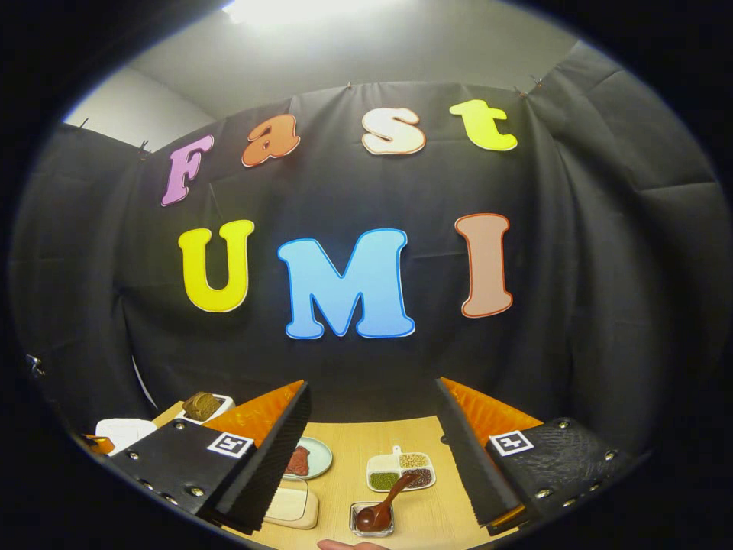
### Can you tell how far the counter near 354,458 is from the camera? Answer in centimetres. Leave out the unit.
45.5

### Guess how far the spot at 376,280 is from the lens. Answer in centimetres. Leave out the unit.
58.6

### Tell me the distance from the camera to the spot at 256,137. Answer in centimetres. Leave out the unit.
64.1

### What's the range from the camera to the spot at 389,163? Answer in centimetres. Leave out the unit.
60.2

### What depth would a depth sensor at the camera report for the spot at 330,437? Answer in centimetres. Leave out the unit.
55.1

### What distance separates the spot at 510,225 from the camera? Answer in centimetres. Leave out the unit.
56.2

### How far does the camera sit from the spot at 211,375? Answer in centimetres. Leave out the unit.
63.9

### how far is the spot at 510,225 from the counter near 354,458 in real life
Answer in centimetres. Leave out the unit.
81.1

